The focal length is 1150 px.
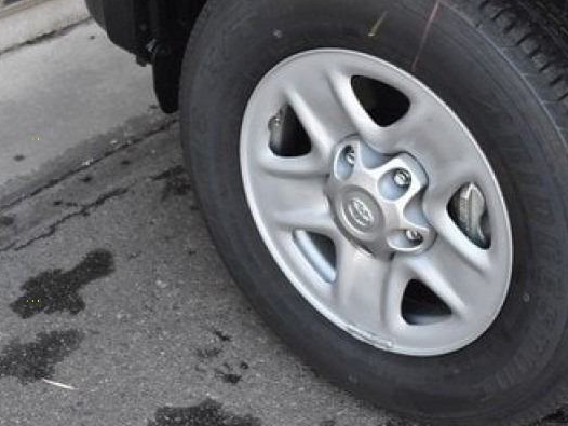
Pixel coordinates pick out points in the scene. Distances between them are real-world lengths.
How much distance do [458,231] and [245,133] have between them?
1.45 ft

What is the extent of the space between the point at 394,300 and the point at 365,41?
0.47 m

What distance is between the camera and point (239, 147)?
2078 mm

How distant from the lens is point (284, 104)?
6.52 feet

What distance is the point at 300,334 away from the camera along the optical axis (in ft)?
7.07

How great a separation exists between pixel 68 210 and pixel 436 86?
1268 mm

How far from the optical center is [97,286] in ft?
8.14

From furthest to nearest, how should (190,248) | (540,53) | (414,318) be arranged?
(190,248)
(414,318)
(540,53)

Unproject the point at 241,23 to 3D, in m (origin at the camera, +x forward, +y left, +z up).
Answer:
(1.92, 0.07, 0.32)

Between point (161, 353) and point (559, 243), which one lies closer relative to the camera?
point (559, 243)

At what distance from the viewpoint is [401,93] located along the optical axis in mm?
1906

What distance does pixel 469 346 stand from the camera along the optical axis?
1.89m

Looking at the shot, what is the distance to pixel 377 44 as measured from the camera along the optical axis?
175 cm

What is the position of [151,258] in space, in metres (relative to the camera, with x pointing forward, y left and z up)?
(2.56, 0.29, -0.10)

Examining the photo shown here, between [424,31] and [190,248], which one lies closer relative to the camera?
[424,31]

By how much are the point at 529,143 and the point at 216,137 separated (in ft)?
2.18

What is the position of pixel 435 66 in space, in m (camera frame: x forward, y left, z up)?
(1.69, -0.22, 0.22)

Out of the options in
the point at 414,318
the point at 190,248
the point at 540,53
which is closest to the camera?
the point at 540,53

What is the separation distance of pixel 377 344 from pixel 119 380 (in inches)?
20.6

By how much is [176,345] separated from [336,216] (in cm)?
52

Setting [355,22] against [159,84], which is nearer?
[355,22]

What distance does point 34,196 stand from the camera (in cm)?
278

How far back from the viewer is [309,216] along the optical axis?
6.67 ft
